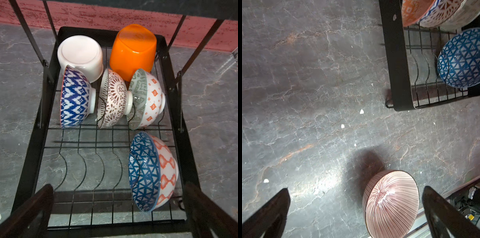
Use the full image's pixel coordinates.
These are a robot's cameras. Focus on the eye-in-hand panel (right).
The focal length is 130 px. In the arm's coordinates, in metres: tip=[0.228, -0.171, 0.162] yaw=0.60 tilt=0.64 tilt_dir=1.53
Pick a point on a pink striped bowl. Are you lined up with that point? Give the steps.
Pink striped bowl: at (392, 204)
Where the gripper would land if lowered vertically: (319, 152)
Gap right in the image ≈ 0.142 m
Gap up in the image ≈ -0.107 m
Image right, in the arm's axes = (cos(yaw), sin(yaw)) = (cos(0.60), sin(0.60)) = (0.825, 0.565)
Image up, in the arm's axes = (-sin(yaw), cos(yaw)) = (-0.565, 0.825)
Move = gap right * image right + gap up * image up = 0.142 * (0.825, 0.565) + (-0.107) * (-0.565, 0.825) = (0.178, -0.008) m
New position = tip + move = (0.228, -0.171) + (0.178, -0.008) = (0.406, -0.179) m
Distance to move = sqrt(0.178^2 + (-0.008)^2) = 0.178 m
Lined up (within 0.02 m)? 0.178 >= 0.02, so no
